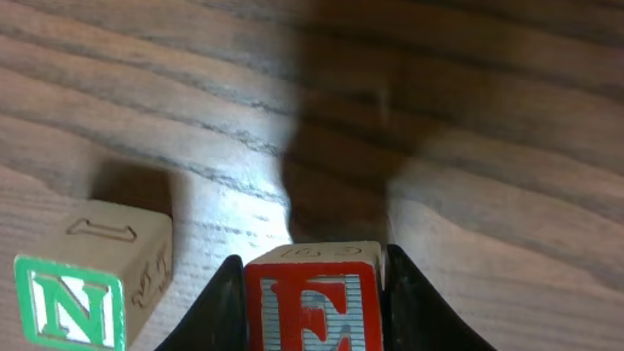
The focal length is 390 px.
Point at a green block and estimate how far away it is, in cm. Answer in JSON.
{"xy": [71, 304], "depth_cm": 10.3}
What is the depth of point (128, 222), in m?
0.119
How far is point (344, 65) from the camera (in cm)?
10.4
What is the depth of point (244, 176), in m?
0.118
